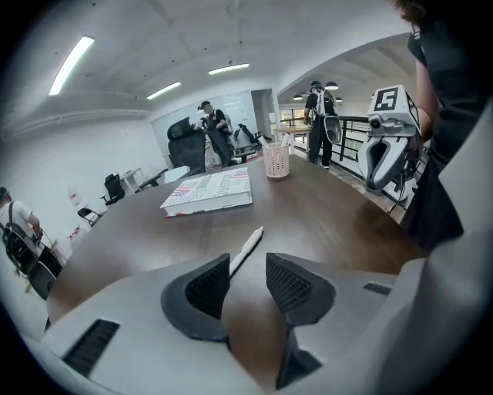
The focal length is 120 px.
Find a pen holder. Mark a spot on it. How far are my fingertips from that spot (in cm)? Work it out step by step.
Where the fingertips would meet: pixel (255, 250), depth ≈ 11.0 cm
Pen holder: pixel (276, 155), depth ≈ 34.7 cm
Ahead = object depth - fingertip depth = 34.7 - 11.0 = 23.7 cm
Right of the fingertips ≈ 8.2 cm
Down from the fingertips ≈ -18.4 cm
Straight-line distance = √(ahead² + right² + down²) = √(23.7² + 8.2² + (-18.4)²) = 31.1 cm
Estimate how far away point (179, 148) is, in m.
1.047
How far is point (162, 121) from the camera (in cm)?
364.9
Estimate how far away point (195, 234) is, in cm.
22.7
